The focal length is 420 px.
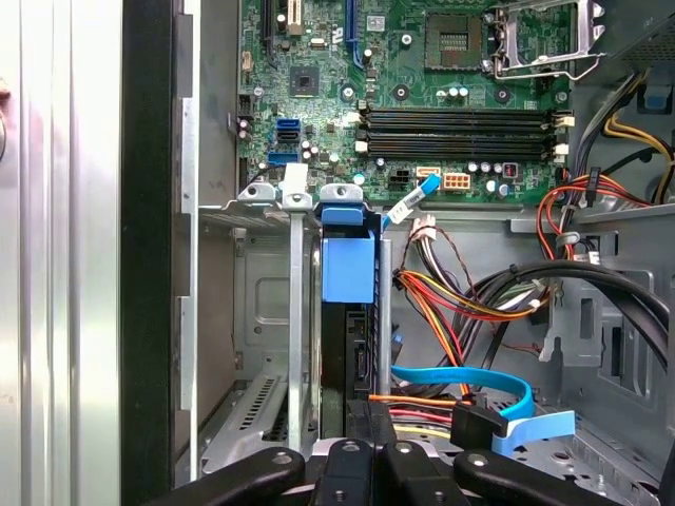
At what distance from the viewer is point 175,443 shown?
15.9 cm

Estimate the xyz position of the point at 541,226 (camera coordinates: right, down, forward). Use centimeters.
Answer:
(14.9, -2.4, 30.4)

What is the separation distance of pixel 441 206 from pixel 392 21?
0.141 m

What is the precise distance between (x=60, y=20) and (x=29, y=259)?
0.190 meters

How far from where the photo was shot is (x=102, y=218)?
328 millimetres

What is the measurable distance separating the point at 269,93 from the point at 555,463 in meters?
0.300

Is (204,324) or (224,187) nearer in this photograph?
(204,324)

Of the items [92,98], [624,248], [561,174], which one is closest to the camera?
[624,248]

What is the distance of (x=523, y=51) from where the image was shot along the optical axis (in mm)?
305

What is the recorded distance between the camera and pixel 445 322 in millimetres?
260

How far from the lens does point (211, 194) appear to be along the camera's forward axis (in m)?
0.261

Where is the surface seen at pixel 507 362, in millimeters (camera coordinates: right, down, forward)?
(133, 81, 325)

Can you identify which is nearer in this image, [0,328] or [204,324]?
[204,324]

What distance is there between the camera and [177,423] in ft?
0.524

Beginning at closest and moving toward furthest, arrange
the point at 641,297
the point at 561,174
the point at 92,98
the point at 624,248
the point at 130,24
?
the point at 130,24 < the point at 641,297 < the point at 624,248 < the point at 561,174 < the point at 92,98

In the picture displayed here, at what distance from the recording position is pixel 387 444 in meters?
0.117

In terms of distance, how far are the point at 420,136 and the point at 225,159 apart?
139 mm

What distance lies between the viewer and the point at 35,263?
0.329 meters

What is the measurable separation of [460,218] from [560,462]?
0.172 m

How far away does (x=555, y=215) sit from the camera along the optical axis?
1.005 feet

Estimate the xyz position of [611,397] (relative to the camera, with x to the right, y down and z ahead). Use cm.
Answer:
(17.1, 8.7, 25.8)

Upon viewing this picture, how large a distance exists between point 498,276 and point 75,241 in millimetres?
320

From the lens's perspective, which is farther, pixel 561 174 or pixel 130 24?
pixel 561 174
